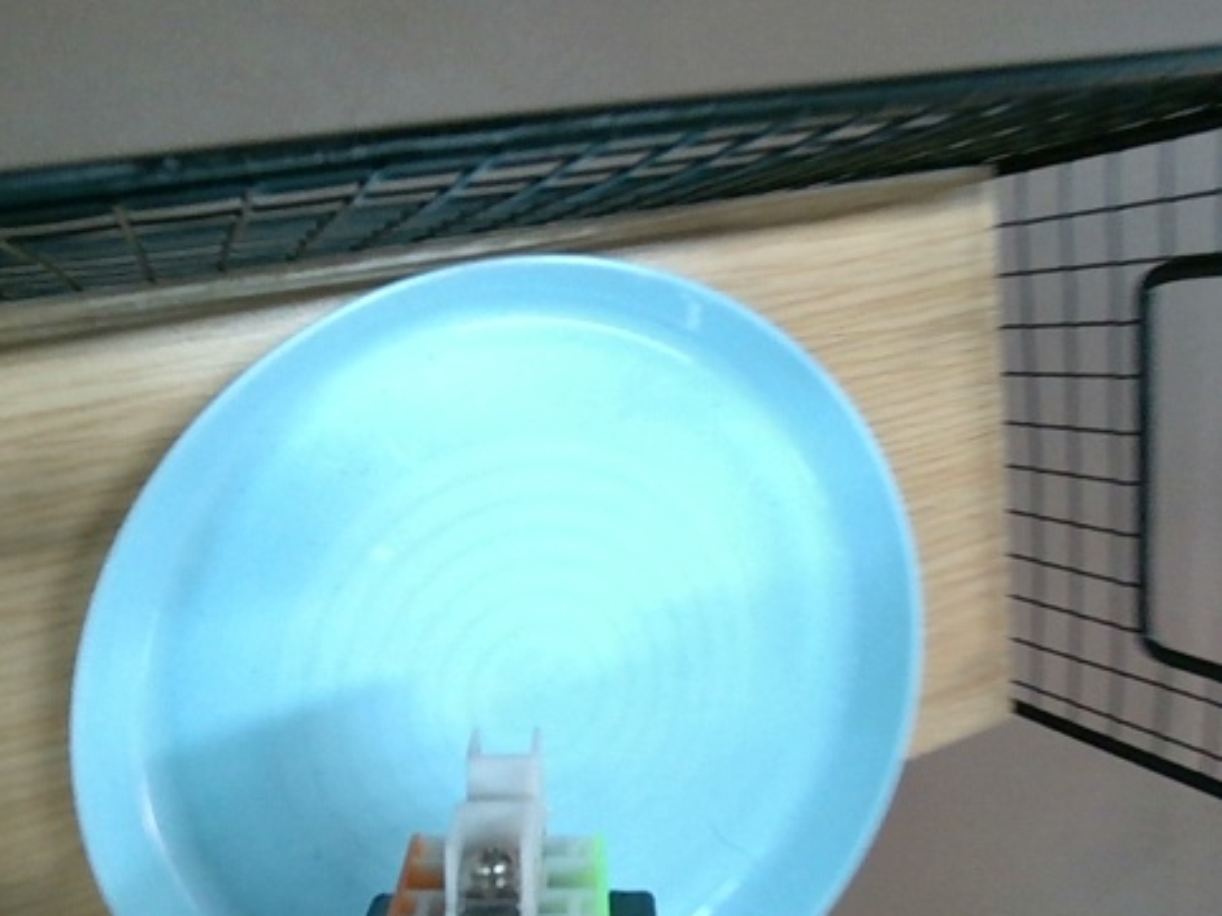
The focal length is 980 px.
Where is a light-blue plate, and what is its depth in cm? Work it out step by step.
Location: (557, 494)
Opposite edges: (77, 668), (920, 603)
Size in pixels = sqrt((920 - 77)**2 + (668 - 603)**2) = 846 px
Physical size ~ 18.7 cm
Depth = focal length * physical size / size in pixels = 980 * 18.7 / 846 = 21.7 cm
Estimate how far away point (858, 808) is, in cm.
24.9
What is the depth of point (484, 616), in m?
0.22
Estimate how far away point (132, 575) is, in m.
0.18
